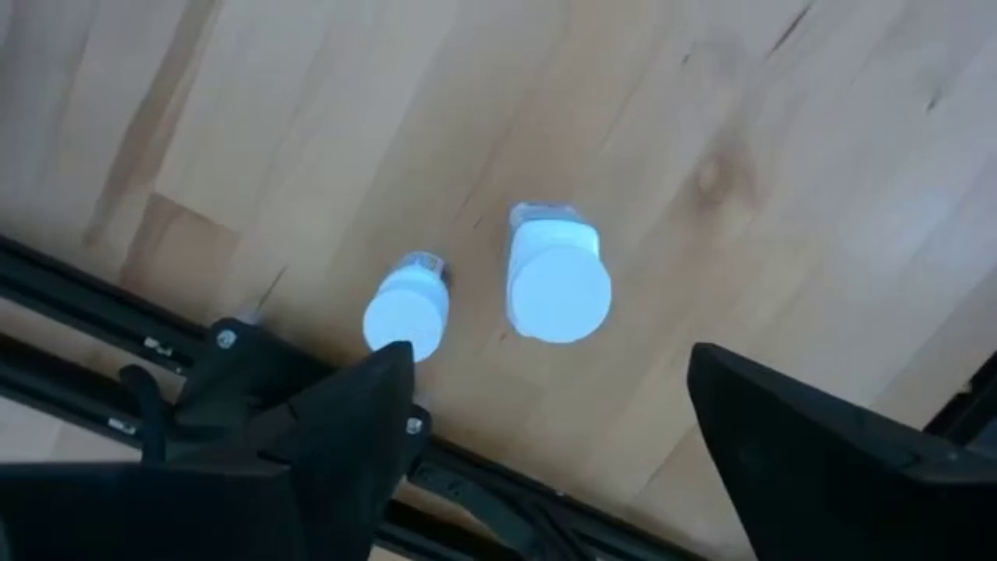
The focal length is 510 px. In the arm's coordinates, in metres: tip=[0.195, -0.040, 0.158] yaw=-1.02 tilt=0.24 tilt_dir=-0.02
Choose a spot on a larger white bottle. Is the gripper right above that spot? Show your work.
Larger white bottle: pixel (556, 289)
Where the gripper would land: (482, 274)
Gap right in the image ≈ 0.022 m
Gap up in the image ≈ 0.005 m, ignoring height (the point only appears below the landing spot because of the viewpoint)
Image right, in the arm's axes = (cos(yaw), sin(yaw)) = (cos(-1.02), sin(-1.02)) = (0.523, -0.852)
Image up, in the arm's axes = (-sin(yaw), cos(yaw)) = (0.852, 0.523)
Move = gap right · image right + gap up · image up = 0.022 · (0.523, -0.852) + 0.005 · (0.852, 0.523) = (0.016, -0.016) m
Goal = tip + move = (0.195, -0.040) + (0.016, -0.016) = (0.211, -0.056) m
Length of the move = √(0.016² + (-0.016)²) = 0.023 m
Lined up (within 0.02 m)? 0.023 ≥ 0.02, so no
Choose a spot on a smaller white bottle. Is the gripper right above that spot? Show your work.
Smaller white bottle: pixel (407, 312)
Where the gripper would land: (482, 274)
Gap right in the image ≈ -0.036 m
Gap up in the image ≈ -0.006 m
Image right, in the arm's axes = (cos(yaw), sin(yaw)) = (cos(-1.02), sin(-1.02)) = (0.523, -0.852)
Image up, in the arm's axes = (-sin(yaw), cos(yaw)) = (0.852, 0.523)
Move = gap right · image right + gap up · image up = -0.036 · (0.523, -0.852) + (-0.006) · (0.852, 0.523) = (-0.024, 0.028) m
Goal = tip + move = (0.195, -0.040) + (-0.024, 0.028) = (0.171, -0.012) m
Length of the move = √((-0.024)² + 0.028²) = 0.037 m
Lined up (within 0.02 m)? 0.037 ≥ 0.02, so no
